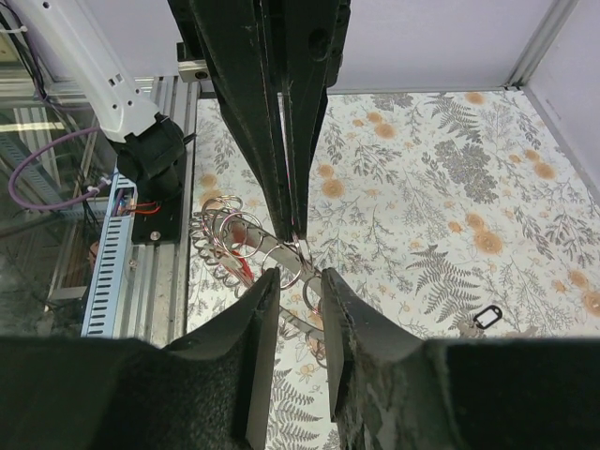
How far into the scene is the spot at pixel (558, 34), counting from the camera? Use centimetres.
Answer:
74.0 centimetres
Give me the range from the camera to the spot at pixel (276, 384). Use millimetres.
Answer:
456 millimetres
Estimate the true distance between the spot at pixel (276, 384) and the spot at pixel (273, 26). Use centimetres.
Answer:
42.5 centimetres
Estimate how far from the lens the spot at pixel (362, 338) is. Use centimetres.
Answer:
7.8 centimetres
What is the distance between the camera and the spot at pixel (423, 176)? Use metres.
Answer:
0.653 metres
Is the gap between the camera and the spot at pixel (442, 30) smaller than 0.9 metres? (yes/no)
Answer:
Yes
